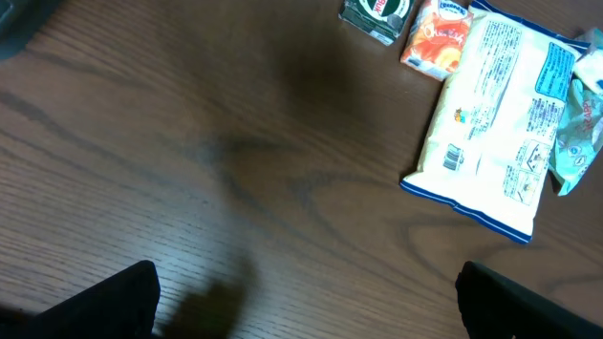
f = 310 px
**Question:** For this image, determine the depth of the surface at (331, 279). I need it in cm. Reply in plain English.
**Answer:** Roughly 29.5 centimeters from the viewpoint.

**Question:** Let me know the depth of the surface at (331, 272). I need it in cm. Reply in plain English.
**Answer:** Approximately 29.5 centimeters.

**Question:** How far does the surface at (423, 210) sit from the surface at (240, 171) (cm)? Reply in plain English.
**Answer:** Straight line: 19.0 centimeters.

